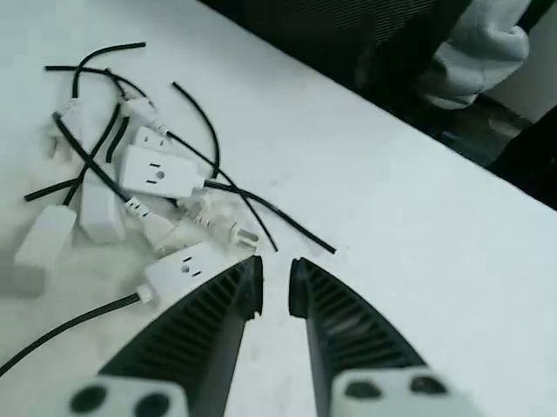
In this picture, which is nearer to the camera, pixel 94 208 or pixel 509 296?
pixel 94 208

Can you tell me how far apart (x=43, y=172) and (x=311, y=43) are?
313mm

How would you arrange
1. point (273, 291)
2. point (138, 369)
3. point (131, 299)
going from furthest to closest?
point (273, 291) → point (131, 299) → point (138, 369)

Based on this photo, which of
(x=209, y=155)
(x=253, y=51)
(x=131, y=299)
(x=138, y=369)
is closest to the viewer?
(x=138, y=369)

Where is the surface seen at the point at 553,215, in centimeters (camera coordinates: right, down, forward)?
(31.3, 1.4, 44.3)

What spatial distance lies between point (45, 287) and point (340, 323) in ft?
0.724

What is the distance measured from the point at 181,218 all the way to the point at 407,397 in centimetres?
25.2

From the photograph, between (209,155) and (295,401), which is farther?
(209,155)

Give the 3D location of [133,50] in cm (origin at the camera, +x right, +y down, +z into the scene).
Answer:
(-13.6, -14.8, 38.6)

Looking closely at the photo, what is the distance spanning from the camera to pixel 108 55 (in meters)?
0.375

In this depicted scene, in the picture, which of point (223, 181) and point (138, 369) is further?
point (223, 181)

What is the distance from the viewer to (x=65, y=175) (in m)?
0.296

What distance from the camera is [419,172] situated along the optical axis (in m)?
0.412

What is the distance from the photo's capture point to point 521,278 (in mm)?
377

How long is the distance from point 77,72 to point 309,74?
235 mm

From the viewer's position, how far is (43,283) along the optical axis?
0.248m

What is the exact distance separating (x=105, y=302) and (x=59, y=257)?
0.140 ft

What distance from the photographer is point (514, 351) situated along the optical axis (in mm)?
327

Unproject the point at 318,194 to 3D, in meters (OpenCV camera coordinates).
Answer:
(0.040, -0.008, 0.353)

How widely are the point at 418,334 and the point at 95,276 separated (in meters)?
0.240

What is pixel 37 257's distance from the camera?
0.245 metres

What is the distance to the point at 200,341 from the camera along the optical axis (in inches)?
3.58

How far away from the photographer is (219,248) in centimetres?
29.9
